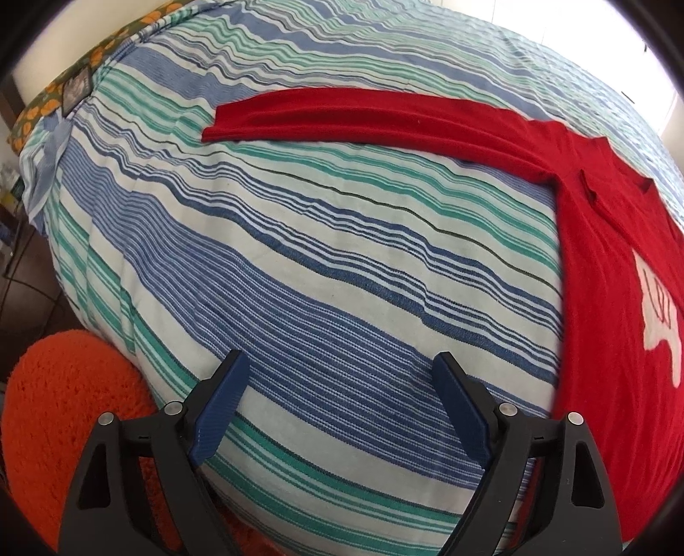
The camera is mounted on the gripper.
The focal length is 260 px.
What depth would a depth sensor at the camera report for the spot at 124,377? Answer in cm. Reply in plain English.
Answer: Its depth is about 10.3cm.
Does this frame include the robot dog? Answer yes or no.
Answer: no
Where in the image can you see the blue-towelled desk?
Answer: The camera can't see the blue-towelled desk from here.
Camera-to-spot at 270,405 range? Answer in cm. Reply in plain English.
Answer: Its depth is about 10.4cm.
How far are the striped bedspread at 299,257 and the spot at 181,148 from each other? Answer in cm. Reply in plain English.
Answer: roughly 19.0cm
